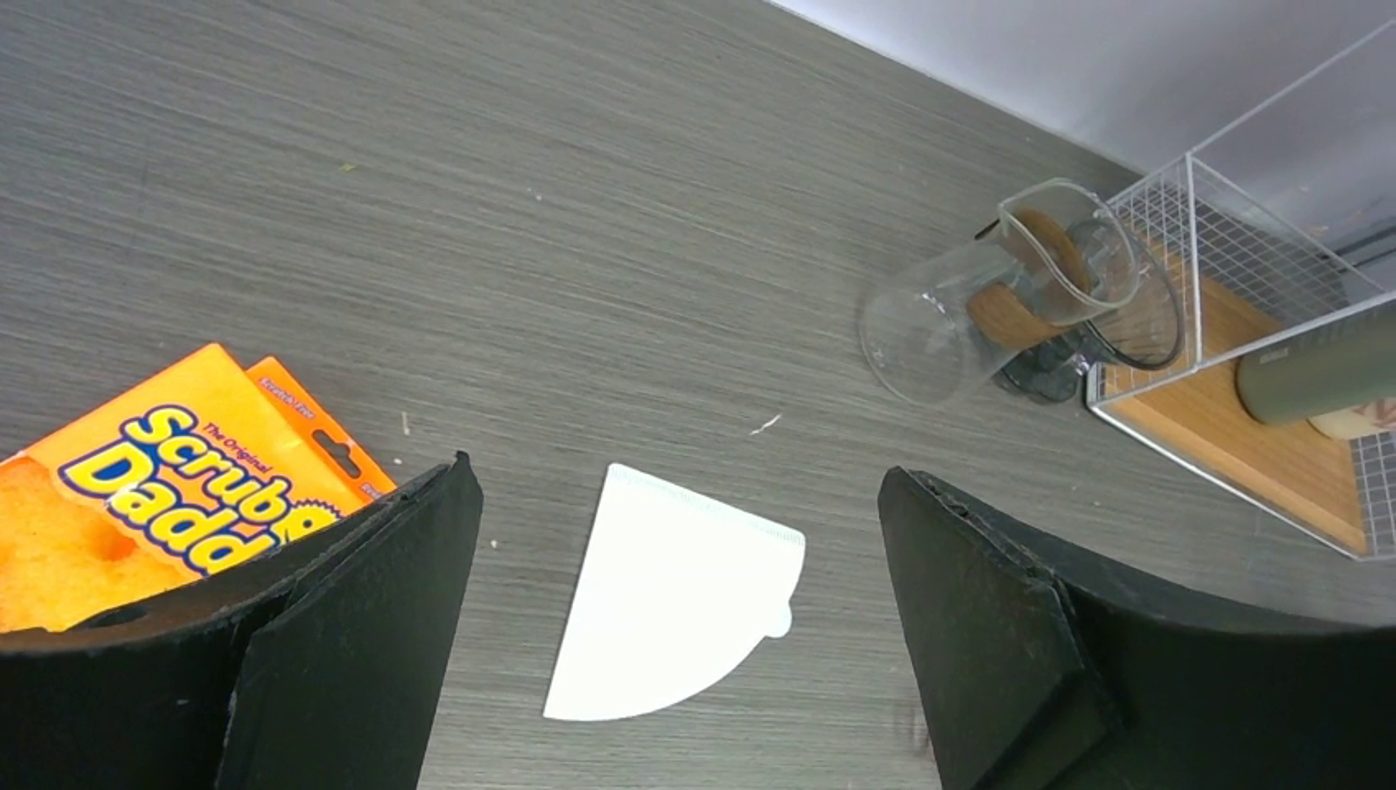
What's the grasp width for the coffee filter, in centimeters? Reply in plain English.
In reality, the coffee filter is 9.9 centimeters wide.
